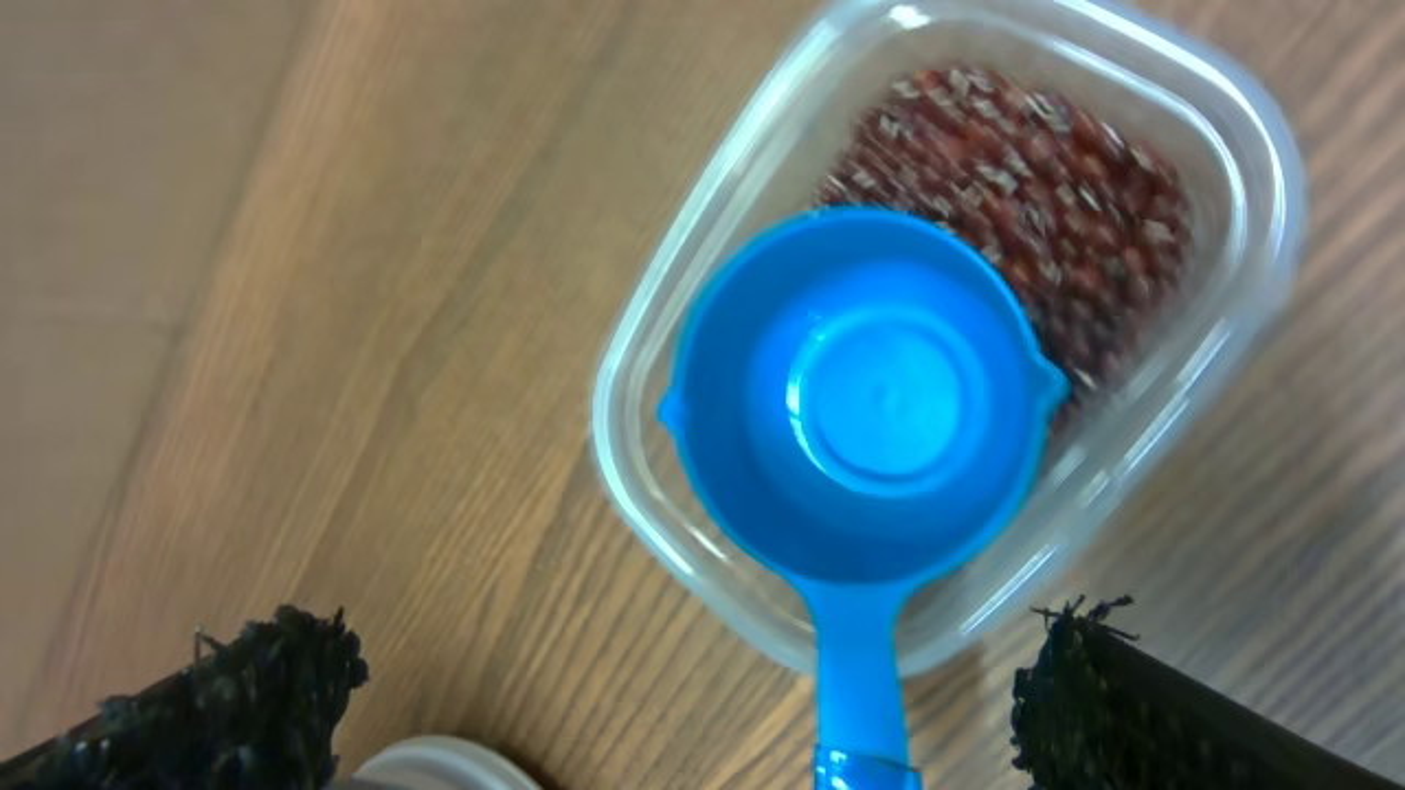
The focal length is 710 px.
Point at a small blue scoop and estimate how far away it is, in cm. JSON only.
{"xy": [866, 396], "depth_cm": 20.7}
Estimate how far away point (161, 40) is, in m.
0.314
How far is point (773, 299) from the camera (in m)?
0.198
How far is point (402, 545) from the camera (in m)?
0.330
